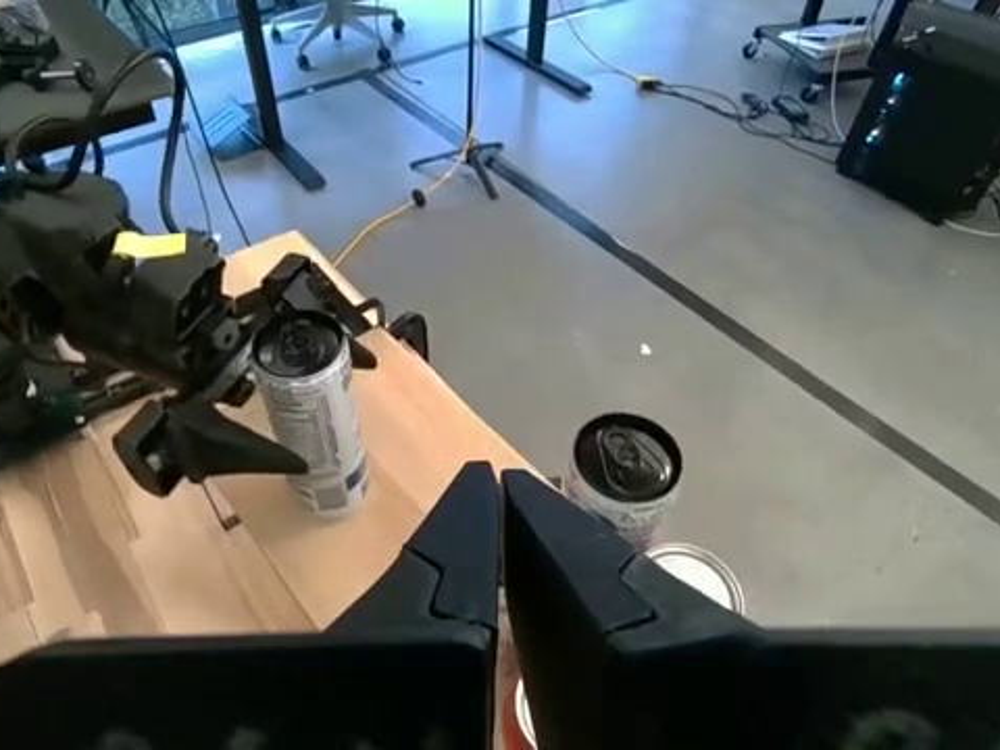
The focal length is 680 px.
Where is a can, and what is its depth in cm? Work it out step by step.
Location: (298, 346)
Edge pixels: (271, 422), (355, 405)
Span in pixels = sqrt((355 - 271)^2 + (422 - 405)^2) = 86 px
True span ≈ 5.1 cm
Distance from the camera = focal length * true span / span in pixels = 680 * 5.1 / 86 = 40.3 cm
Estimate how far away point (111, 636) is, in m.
0.58
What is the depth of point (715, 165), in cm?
267.3
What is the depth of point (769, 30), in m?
3.22
